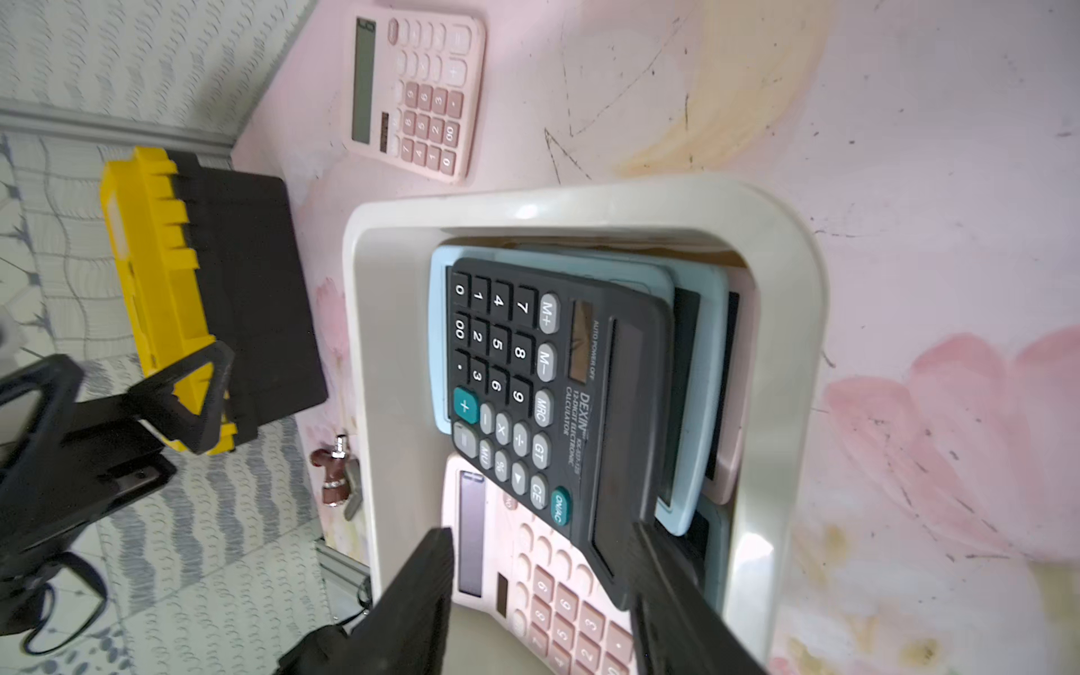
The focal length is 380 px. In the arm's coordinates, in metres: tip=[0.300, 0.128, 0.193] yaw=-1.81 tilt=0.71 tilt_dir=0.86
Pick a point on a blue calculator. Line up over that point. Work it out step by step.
Blue calculator: at (712, 385)
Where the gripper would land: (634, 452)
Offset right in the picture ≈ 0.019 m
Offset up in the picture ≈ 0.020 m
Picture right, in the arm's axes = (cos(yaw), sin(yaw)) = (cos(-1.81), sin(-1.81)) = (-0.237, -0.972)
Picture up, in the arm's axes = (-sin(yaw), cos(yaw)) = (0.972, -0.237)
Move = offset right × picture right + offset up × picture up = 0.019 × (-0.237, -0.972) + 0.020 × (0.972, -0.237) = (0.015, -0.023) m
Target = tip + move = (0.300, 0.128) + (0.015, -0.023) = (0.315, 0.105) m
Distance to move = √(0.015² + (-0.023)²) = 0.027 m
Already lined up (within 0.02 m)? 0.027 ≥ 0.02, so no
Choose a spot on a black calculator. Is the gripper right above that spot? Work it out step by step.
Black calculator: at (526, 374)
Where the gripper would land: (634, 452)
Offset right in the picture ≈ -0.063 m
Offset up in the picture ≈ 0.013 m
Picture right, in the arm's axes = (cos(yaw), sin(yaw)) = (cos(-1.81), sin(-1.81)) = (-0.237, -0.972)
Picture up, in the arm's axes = (-sin(yaw), cos(yaw)) = (0.972, -0.237)
Move = offset right × picture right + offset up × picture up = -0.063 × (-0.237, -0.972) + 0.013 × (0.972, -0.237) = (0.028, 0.058) m
Target = tip + move = (0.300, 0.128) + (0.028, 0.058) = (0.328, 0.186) m
Distance to move = √(0.028² + 0.058²) = 0.064 m
Lined up (within 0.02 m)? 0.064 ≥ 0.02, so no
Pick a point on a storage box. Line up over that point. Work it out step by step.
Storage box: at (583, 202)
Where the gripper would land: (634, 452)
Offset right in the picture ≈ -0.010 m
Offset up in the picture ≈ 0.082 m
Picture right, in the arm's axes = (cos(yaw), sin(yaw)) = (cos(-1.81), sin(-1.81)) = (-0.237, -0.972)
Picture up, in the arm's axes = (-sin(yaw), cos(yaw)) = (0.972, -0.237)
Move = offset right × picture right + offset up × picture up = -0.010 × (-0.237, -0.972) + 0.082 × (0.972, -0.237) = (0.082, -0.010) m
Target = tip + move = (0.300, 0.128) + (0.082, -0.010) = (0.382, 0.118) m
Distance to move = √(0.082² + (-0.010)²) = 0.083 m
Already lined up (within 0.02 m)? 0.083 ≥ 0.02, so no
